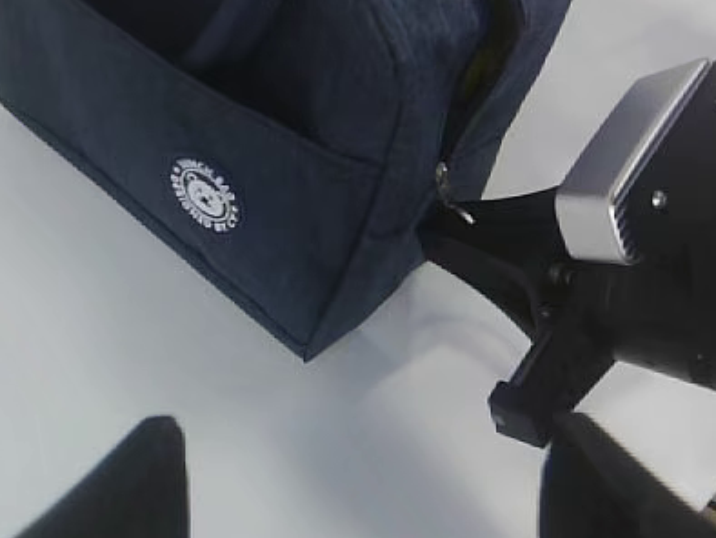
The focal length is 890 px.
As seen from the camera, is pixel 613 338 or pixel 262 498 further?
pixel 262 498

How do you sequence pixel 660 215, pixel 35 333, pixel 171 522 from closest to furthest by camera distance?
pixel 171 522, pixel 660 215, pixel 35 333

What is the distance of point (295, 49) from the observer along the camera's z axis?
0.284m

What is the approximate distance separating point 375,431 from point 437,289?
0.079 metres

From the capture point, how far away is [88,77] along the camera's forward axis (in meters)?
0.359

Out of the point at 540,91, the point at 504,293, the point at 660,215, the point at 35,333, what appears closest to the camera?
the point at 660,215

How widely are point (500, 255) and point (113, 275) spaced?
198mm

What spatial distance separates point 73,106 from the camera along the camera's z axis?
0.387m

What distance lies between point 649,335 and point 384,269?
12.2 centimetres

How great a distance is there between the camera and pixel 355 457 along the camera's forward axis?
39.5 centimetres

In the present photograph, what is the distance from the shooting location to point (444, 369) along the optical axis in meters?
0.420

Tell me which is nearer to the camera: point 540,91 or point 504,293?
point 504,293

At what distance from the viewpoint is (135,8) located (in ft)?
1.054

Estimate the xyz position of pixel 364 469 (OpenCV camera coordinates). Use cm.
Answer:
(0.3, 8.7, 39.3)

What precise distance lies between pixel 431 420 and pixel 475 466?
0.027m

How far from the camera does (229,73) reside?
0.307 metres

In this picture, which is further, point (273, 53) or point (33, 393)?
point (33, 393)

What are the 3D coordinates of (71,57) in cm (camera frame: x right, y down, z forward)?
(-11.5, -8.5, 35.8)

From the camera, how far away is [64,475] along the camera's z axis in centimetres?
37.5

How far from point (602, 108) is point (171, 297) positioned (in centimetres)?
26.3

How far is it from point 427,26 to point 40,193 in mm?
240

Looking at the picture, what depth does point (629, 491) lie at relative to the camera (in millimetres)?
96

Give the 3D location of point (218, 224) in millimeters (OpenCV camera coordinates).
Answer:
(-57, -18, 366)
